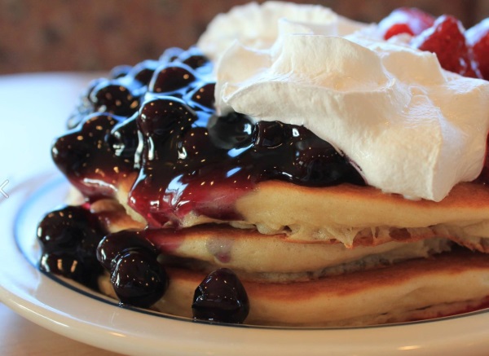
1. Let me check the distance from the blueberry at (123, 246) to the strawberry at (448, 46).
0.106 metres
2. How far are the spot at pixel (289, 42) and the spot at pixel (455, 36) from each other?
0.055 metres
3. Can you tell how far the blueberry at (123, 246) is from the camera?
0.216 metres
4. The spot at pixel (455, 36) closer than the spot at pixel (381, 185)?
no
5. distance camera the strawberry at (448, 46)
0.246 metres
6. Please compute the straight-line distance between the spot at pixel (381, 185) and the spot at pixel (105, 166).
0.075 metres
